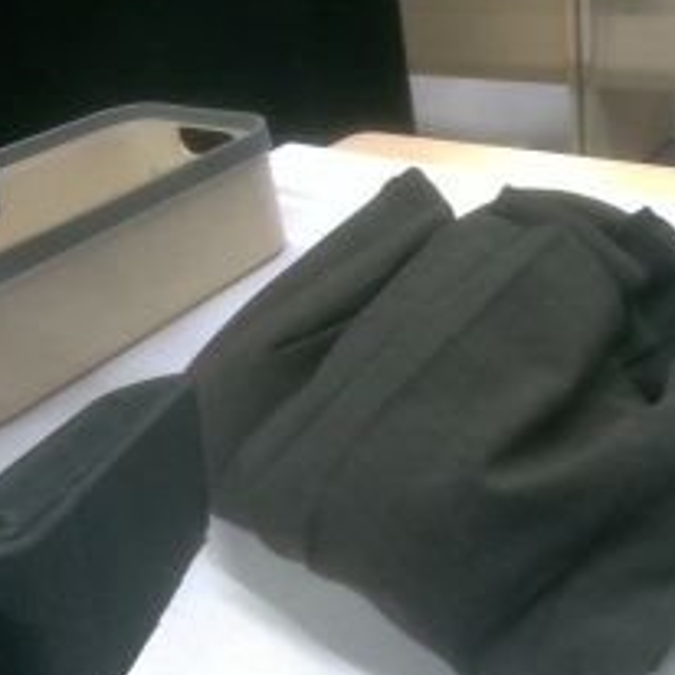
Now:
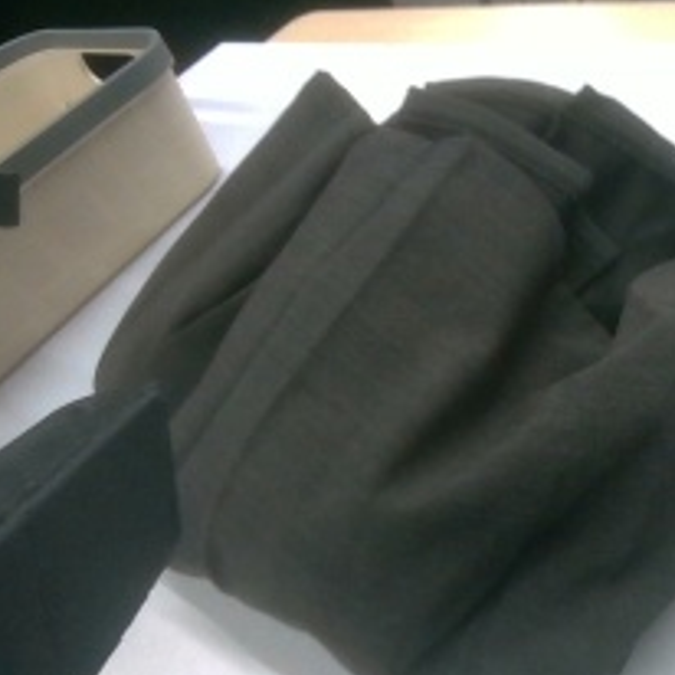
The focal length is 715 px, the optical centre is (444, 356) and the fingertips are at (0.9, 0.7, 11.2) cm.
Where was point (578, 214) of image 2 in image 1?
[630, 304]
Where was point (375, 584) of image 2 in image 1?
[467, 555]
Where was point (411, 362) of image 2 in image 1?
[504, 386]
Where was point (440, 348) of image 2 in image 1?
[529, 379]
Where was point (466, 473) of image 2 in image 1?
[556, 468]
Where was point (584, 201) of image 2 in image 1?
[637, 295]
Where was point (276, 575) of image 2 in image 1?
[381, 539]
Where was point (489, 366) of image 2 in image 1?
[567, 399]
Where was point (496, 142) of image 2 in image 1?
[578, 233]
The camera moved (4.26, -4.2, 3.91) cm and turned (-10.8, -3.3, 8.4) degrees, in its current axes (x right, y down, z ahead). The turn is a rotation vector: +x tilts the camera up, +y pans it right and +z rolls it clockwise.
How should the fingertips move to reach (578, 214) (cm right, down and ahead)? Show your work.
In image 1: (630, 304)
Lens distortion: small
With the camera's turn undone = (630, 304) rotated by (10.8, 3.3, -8.4) degrees = (662, 132)
Disparity in x = 662 - 578 = 84 px
Pixels from centre = 662 - 444 = 218 px
Depth = (focal length · move right - pixels from centre · move ahead) / disparity = (715 · 4.26 - 218 · 3.91) / 84 = (3045.9 - 852.38) / 84 = 2193.52 / 84 = 26.1 cm
Right of the camera = (x - centre x) · depth / focal length = (578 - 444) · 26.1 / 715 = 4.9 cm
Down from the camera = (y - centre y) · depth / focal length = (214 - 356) · 26.1 / 715 = -5.2 cm
From the fingertips = (right, down, depth) - fingertips = (4.9, -5.2, 26.1) - (0.9, 0.7, 11.2) = (4.0, -5.9, 14.9) cm
Would closing now pinch that exact spot? no
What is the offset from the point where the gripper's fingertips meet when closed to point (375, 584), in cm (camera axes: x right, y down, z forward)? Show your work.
In image 1: (467, 555)
Lens distortion: small
With the camera's turn undone = (467, 555) rotated by (10.8, 3.3, -8.4) degrees = (525, 408)
Disparity in y = 408 - 584 = -176 px
Pixels from centre = 408 - 356 = 52 px
Depth = (focal length · move down - pixels from centre · move ahead) / disparity = (715 · (-4.2) - 52 · 3.91) / (-176) = (-3003 - 203.32) / (-176) = -3206.32 / (-176) = 18.2 cm
Right of the camera = (x - centre x) · depth / focal length = (375 - 444) · 18.2 / 715 = -1.8 cm
Down from the camera = (y - centre y) · depth / focal length = (584 - 356) · 18.2 / 715 = 5.8 cm
From the fingertips = (right, down, depth) - fingertips = (-1.8, 5.8, 18.2) - (0.9, 0.7, 11.2) = (-2.7, 5.1, 7.0) cm
Would closing now pinch that exact spot? no
